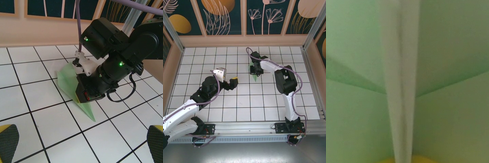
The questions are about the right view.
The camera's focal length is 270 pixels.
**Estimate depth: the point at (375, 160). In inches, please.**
Roughly 3.7 inches.

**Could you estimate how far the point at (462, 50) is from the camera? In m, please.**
Close to 0.084 meters.

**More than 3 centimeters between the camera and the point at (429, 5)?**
yes

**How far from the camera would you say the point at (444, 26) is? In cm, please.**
That's 8.3 centimeters.

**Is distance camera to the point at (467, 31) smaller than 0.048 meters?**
no

